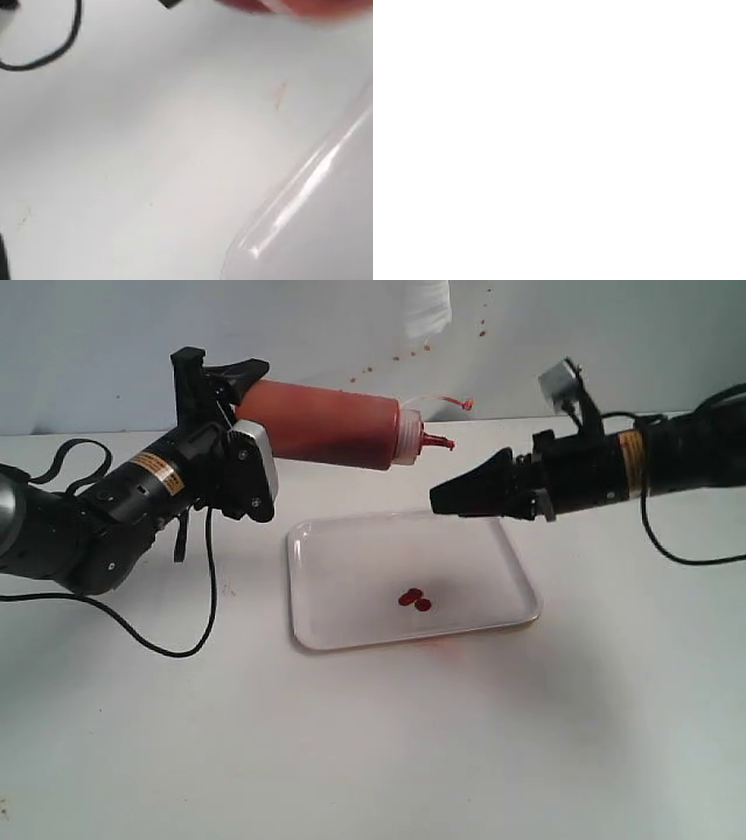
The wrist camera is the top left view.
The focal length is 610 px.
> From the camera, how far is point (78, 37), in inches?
Close to 27 inches.
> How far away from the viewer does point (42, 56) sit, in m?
Roughly 0.73 metres.
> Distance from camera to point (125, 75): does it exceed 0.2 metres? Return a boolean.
true
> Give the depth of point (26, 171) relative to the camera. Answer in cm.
Looks like 59 centimetres.
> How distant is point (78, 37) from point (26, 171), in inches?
That's roughly 7 inches.
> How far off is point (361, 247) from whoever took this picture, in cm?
The depth is 28 centimetres.
